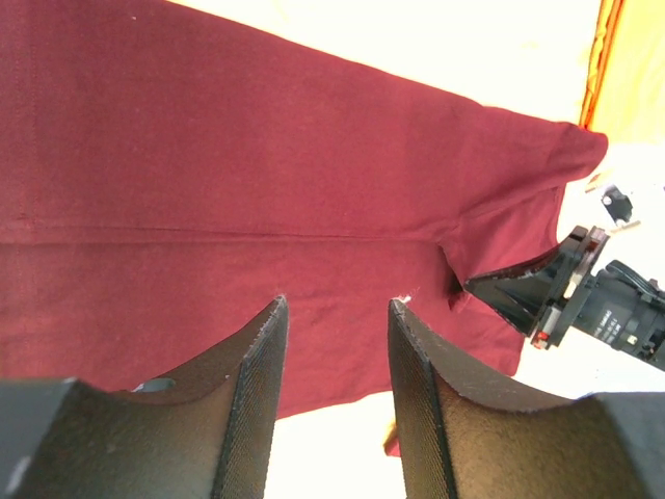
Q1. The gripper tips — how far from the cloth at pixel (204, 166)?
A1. 7.4 inches

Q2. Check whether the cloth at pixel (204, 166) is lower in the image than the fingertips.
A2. no

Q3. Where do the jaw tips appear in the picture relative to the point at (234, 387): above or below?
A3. above

